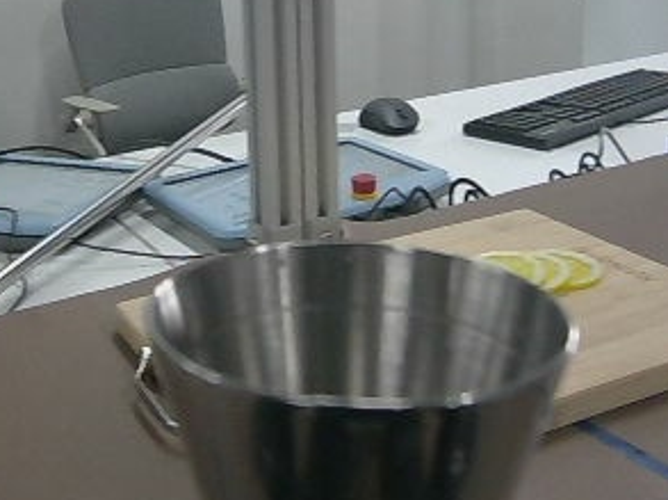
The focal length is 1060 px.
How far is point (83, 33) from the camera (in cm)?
250.4
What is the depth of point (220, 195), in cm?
117.9
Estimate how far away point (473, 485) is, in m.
0.153
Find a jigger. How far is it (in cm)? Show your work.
Pixel: (324, 489)
Edge pixels: (190, 452), (527, 452)
Size in pixels = 527 - 190 = 337 px
True size ≈ 5.2 cm
Distance from the camera = focal length × true size / size in pixels = 1060 × 5.2 / 337 = 16.4 cm
